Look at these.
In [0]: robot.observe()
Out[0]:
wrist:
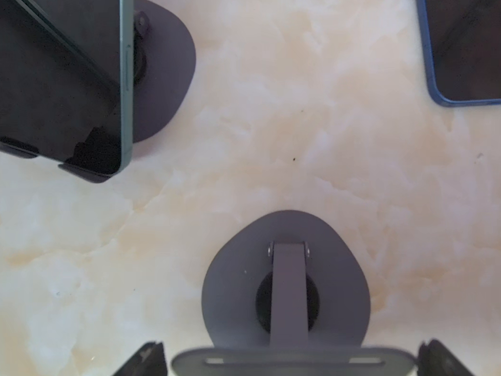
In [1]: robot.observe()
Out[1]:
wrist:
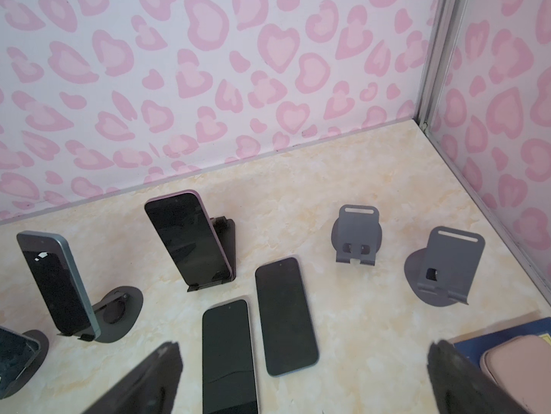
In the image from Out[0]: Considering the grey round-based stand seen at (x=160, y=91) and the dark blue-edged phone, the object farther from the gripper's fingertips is the dark blue-edged phone.
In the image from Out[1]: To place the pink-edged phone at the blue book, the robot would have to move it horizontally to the right in the image.
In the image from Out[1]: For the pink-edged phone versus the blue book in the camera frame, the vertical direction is up.
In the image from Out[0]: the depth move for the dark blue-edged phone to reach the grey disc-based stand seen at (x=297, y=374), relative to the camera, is closer
